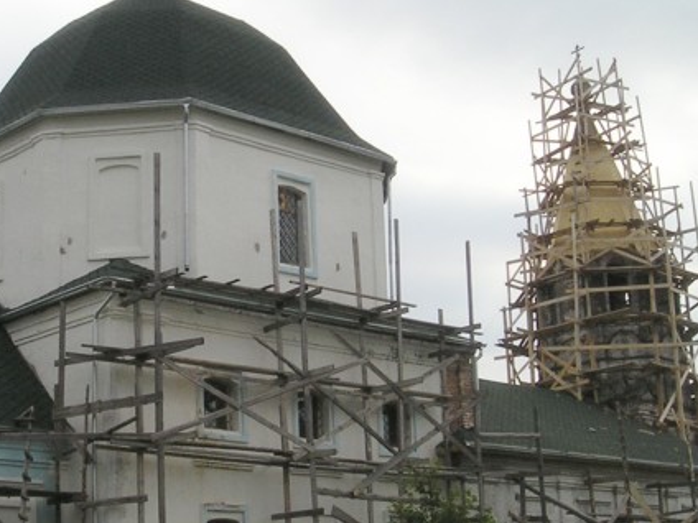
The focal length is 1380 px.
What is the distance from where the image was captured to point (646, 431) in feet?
106

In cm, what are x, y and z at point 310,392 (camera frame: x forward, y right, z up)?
(2177, -61, -206)

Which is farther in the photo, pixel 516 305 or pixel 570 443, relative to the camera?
pixel 516 305

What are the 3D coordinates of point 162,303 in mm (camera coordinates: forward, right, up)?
(20612, -2812, -632)

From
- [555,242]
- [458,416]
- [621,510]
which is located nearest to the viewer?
[458,416]

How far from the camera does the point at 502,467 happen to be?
2592 cm

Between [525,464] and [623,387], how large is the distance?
10158mm

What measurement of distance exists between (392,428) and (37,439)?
23.1ft

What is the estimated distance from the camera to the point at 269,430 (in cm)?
2166

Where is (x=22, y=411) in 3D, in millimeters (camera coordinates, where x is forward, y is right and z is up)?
(19960, -4796, -2215)

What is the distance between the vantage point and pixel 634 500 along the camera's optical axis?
28.0 metres

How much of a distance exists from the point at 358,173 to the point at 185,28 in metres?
3.99

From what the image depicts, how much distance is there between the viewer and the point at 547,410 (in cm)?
3025

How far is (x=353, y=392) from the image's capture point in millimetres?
22714

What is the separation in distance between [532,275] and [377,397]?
16700mm

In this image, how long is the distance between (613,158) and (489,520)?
68.2ft

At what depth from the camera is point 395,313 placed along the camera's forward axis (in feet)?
76.7

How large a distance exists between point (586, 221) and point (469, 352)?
14521 mm

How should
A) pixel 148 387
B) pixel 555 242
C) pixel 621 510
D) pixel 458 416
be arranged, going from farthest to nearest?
pixel 555 242 > pixel 621 510 > pixel 458 416 > pixel 148 387

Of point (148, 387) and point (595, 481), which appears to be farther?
point (595, 481)

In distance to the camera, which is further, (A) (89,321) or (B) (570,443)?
(B) (570,443)

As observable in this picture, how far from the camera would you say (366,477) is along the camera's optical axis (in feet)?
72.4

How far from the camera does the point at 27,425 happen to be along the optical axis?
19.6m
